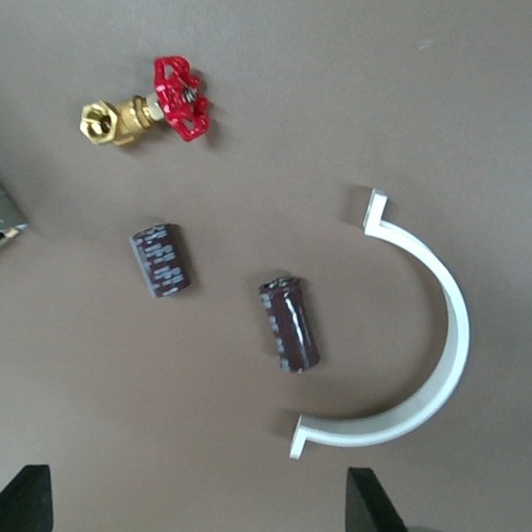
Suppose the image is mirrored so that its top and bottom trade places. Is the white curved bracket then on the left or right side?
right
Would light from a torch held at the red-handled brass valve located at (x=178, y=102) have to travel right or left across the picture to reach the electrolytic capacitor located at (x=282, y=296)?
right
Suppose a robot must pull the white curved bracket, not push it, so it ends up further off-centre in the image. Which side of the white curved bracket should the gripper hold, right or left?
right
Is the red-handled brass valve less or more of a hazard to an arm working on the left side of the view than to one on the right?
more
